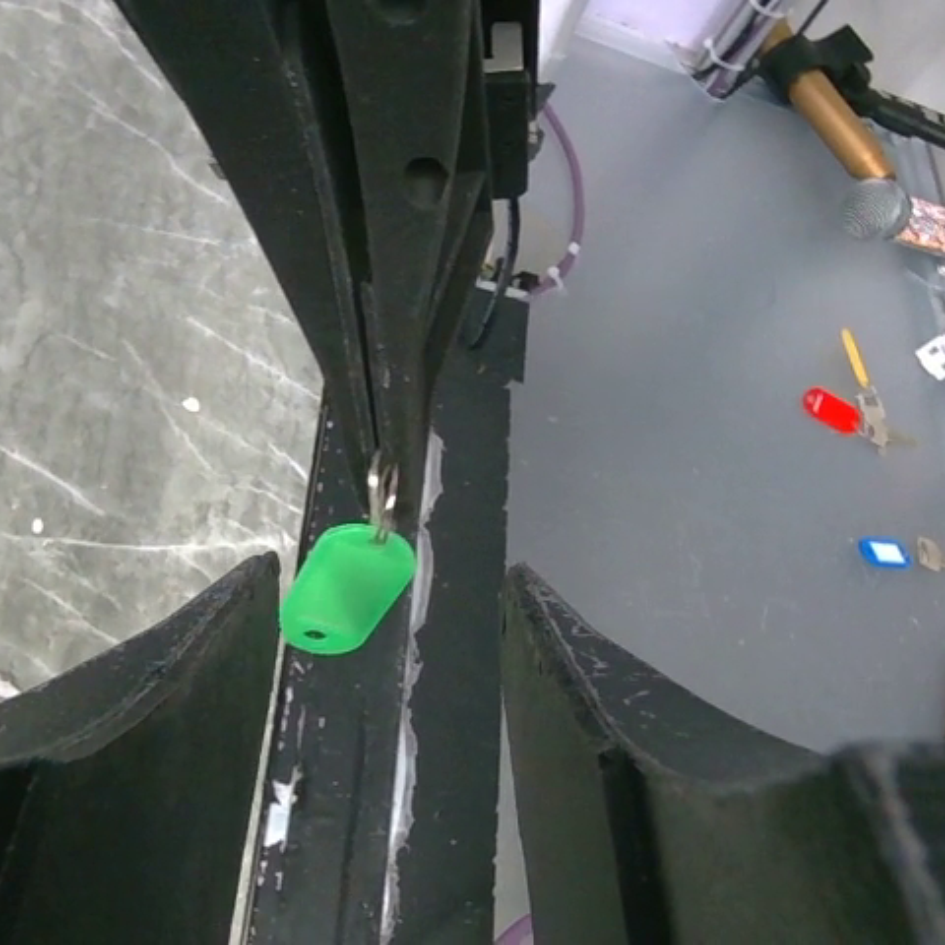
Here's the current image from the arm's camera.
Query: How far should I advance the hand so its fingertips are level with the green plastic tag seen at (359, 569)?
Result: 1.9 centimeters.
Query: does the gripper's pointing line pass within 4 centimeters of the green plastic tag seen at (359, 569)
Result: Yes.
